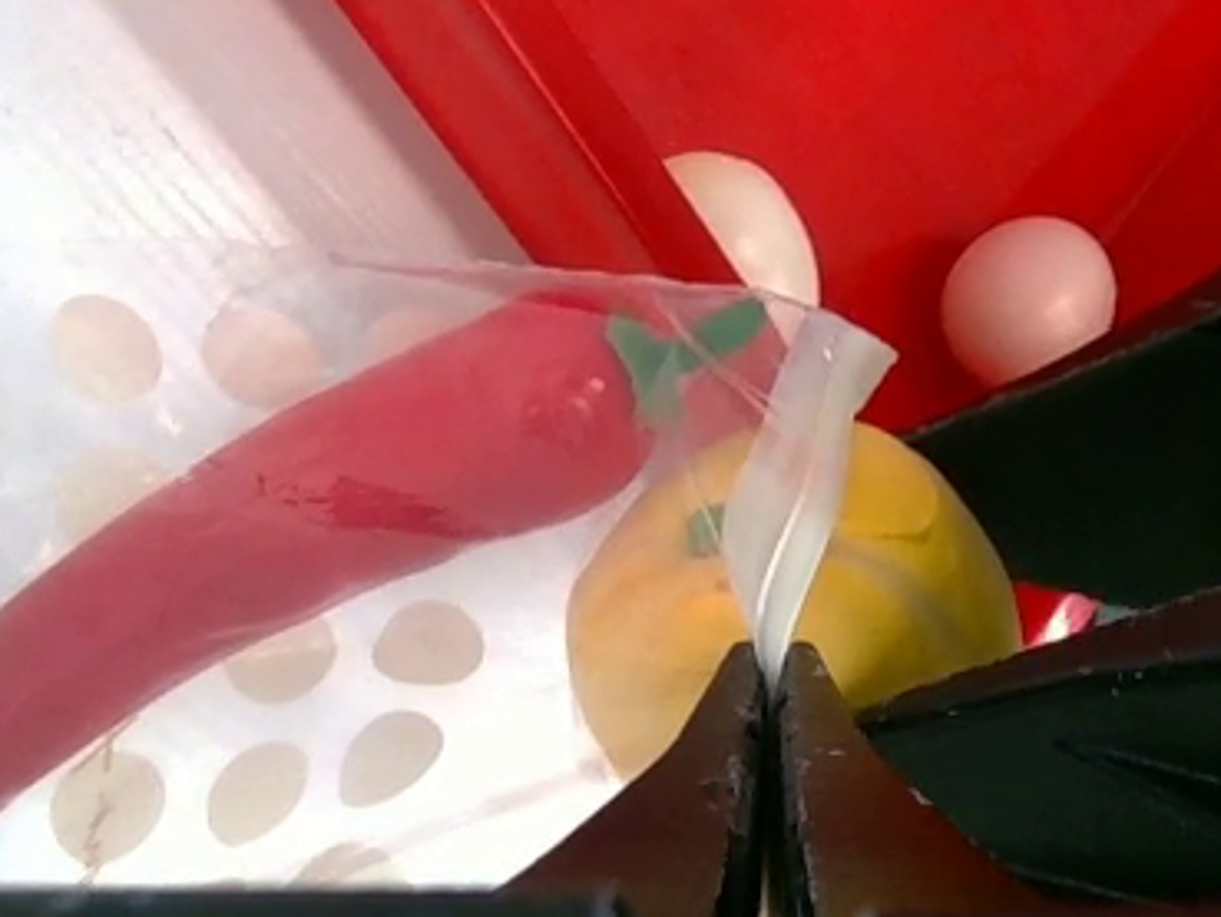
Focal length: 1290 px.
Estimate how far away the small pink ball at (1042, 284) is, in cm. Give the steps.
Real size ≈ 4.9 cm
Edge pixels: (947, 333), (1103, 254)
Size in pixels = √((1103 − 947)² + (333 − 254)²) = 175 px
Distance = focal length × real size ÷ size in pixels = 1290 × 4.9 ÷ 175 = 36.1 cm
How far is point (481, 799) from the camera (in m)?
0.288
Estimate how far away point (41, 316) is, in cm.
24.2
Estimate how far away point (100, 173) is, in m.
0.251
